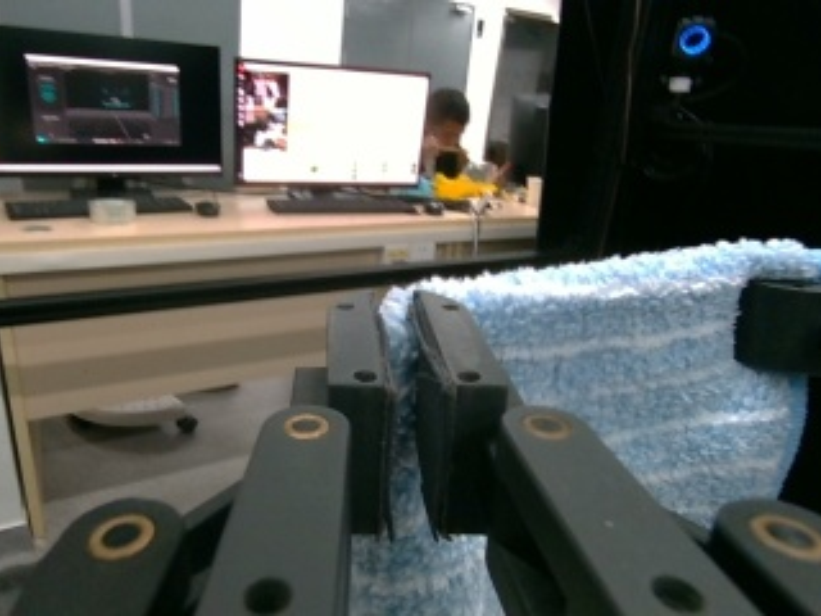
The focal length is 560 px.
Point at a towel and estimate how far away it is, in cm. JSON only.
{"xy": [606, 329], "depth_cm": 13.6}
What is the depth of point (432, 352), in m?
0.091
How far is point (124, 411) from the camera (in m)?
1.695
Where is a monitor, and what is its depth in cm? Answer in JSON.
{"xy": [327, 119], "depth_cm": 167.0}
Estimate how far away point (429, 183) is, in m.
1.959
